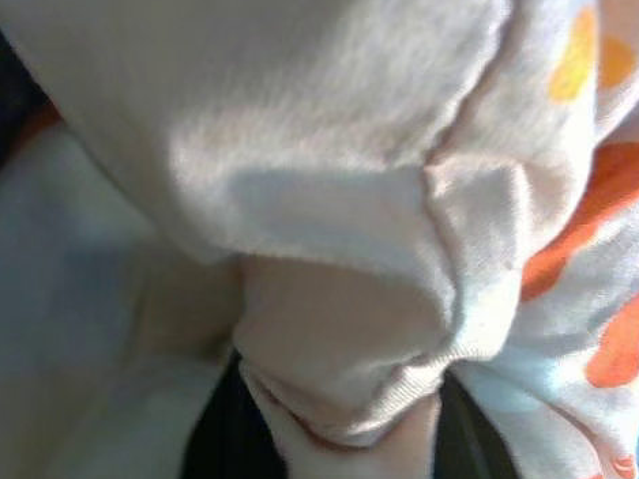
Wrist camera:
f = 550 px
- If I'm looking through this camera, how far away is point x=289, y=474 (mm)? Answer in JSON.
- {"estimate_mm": 72}
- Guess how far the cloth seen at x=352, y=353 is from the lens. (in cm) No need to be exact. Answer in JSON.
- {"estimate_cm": 7}
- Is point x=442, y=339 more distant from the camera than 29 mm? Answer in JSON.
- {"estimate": true}
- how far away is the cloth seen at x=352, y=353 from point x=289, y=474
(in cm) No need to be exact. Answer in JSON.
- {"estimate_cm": 2}
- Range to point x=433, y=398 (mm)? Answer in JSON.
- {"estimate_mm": 68}
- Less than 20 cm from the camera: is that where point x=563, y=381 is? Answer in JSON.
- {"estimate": true}
